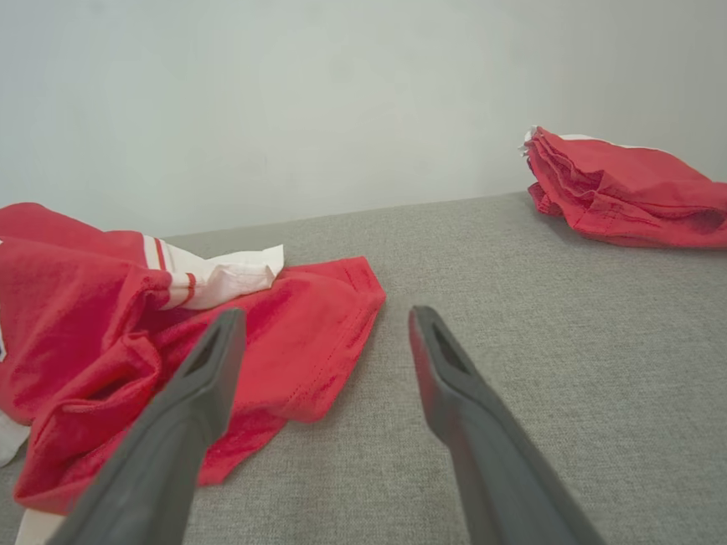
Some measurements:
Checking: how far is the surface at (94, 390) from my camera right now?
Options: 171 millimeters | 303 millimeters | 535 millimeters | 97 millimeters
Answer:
171 millimeters
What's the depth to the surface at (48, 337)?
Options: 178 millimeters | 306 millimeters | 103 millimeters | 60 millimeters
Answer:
178 millimeters
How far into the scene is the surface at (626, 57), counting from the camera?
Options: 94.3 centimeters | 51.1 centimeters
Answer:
51.1 centimeters
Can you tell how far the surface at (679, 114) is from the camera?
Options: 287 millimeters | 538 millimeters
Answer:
538 millimeters
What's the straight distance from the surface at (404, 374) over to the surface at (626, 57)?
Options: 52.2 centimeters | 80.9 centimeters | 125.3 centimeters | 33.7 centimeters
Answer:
52.2 centimeters
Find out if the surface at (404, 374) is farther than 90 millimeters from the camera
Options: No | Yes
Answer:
Yes
